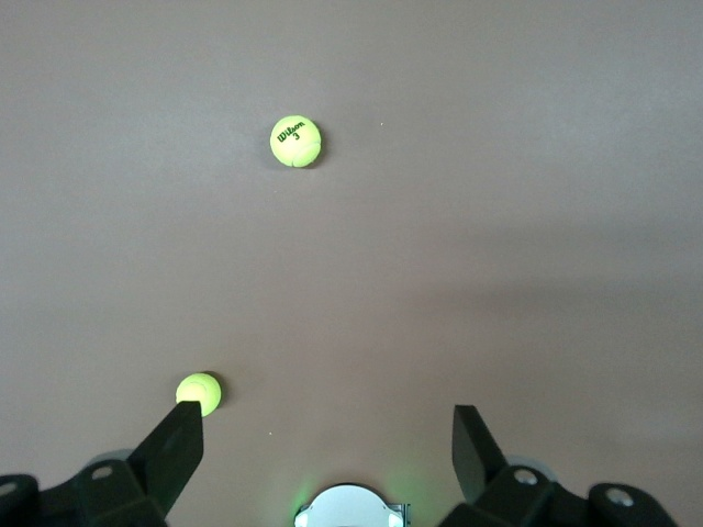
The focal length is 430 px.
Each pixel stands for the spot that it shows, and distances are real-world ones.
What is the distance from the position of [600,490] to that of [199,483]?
79.6 cm

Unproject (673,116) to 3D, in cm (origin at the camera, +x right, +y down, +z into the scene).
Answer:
(45.1, -21.4, 59.7)

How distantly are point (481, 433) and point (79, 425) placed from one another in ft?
2.67

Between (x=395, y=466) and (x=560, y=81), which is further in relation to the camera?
(x=395, y=466)

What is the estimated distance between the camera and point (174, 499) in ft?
0.42

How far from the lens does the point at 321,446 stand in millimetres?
720

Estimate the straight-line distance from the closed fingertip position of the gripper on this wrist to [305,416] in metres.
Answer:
0.58

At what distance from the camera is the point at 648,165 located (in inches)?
24.05

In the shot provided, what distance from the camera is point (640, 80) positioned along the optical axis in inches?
23.13

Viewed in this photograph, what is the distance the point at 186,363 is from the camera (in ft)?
2.28

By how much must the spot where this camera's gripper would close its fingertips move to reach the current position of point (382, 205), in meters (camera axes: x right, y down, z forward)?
(0.052, -0.155, 0.469)

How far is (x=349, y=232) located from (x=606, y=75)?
0.42 m

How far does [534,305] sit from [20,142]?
0.81 m

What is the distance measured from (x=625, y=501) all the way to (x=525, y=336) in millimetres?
616

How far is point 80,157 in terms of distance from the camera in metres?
0.63

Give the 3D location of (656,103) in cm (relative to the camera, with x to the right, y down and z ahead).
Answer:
(42.4, -23.2, 59.3)

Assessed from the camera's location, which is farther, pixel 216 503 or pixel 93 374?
pixel 216 503

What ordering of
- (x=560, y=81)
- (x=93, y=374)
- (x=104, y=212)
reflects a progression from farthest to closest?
1. (x=93, y=374)
2. (x=104, y=212)
3. (x=560, y=81)

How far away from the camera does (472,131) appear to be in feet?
1.99

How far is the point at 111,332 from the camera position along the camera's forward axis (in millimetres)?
686

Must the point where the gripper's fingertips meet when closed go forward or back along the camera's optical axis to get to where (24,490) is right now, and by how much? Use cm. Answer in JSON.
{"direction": "back", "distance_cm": 6.7}

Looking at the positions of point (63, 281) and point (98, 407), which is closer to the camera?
point (63, 281)

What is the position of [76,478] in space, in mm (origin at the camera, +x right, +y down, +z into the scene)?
(-68, 51, 103)

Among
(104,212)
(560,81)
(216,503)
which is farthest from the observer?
(216,503)

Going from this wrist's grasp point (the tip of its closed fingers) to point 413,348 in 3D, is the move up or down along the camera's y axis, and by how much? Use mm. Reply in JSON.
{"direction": "down", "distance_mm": 66}

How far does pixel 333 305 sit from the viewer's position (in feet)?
2.19

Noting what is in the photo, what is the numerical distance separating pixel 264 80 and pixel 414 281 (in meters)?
0.37
